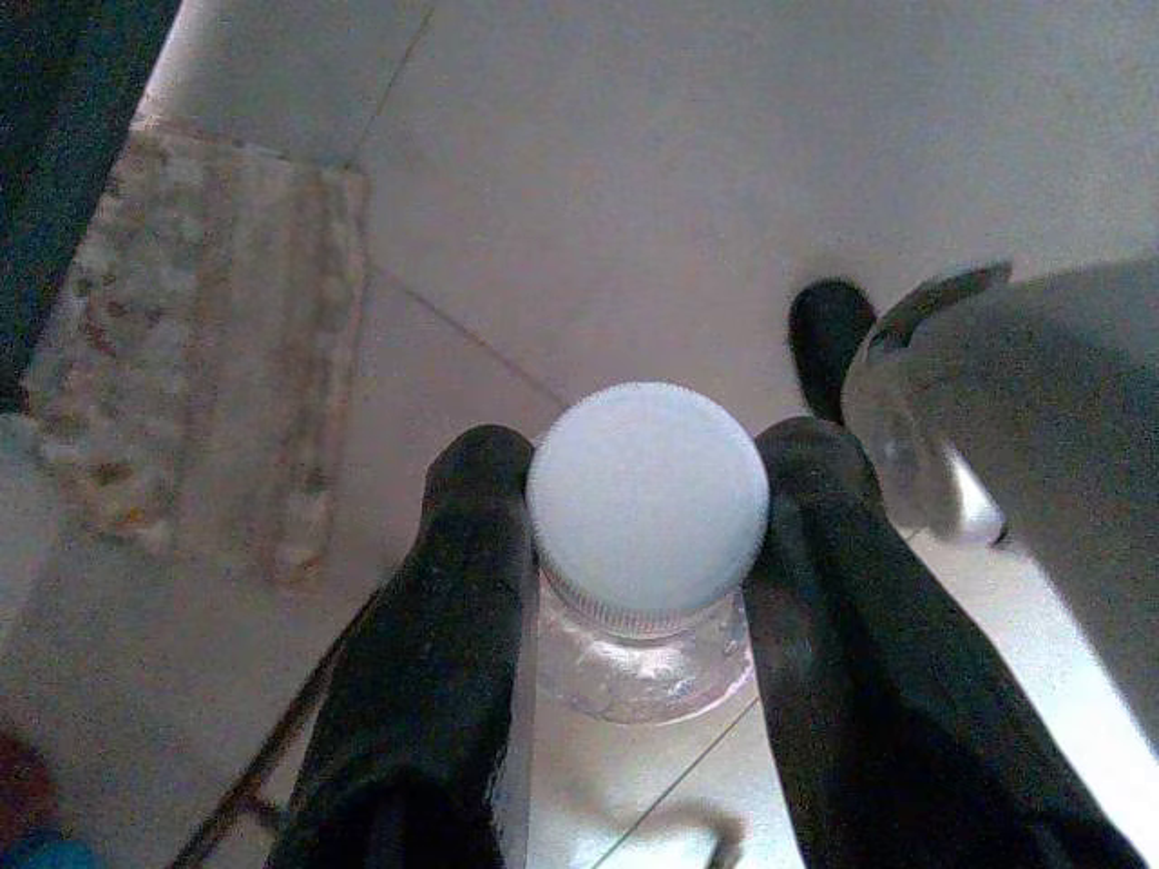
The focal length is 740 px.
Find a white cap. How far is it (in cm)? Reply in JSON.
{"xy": [645, 484], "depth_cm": 8.5}
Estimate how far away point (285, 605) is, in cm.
72.7
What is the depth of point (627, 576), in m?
0.082
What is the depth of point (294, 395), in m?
0.673
